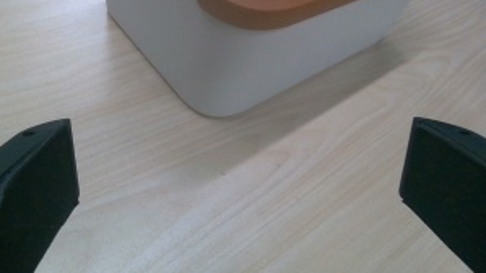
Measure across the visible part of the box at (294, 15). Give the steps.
True size ≈ 25.1 cm
Edge pixels: (111, 15), (399, 15)
Size in the image = 399 - 111 = 288 px
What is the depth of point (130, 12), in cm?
25.9
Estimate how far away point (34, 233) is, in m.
0.074
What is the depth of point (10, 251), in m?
0.065
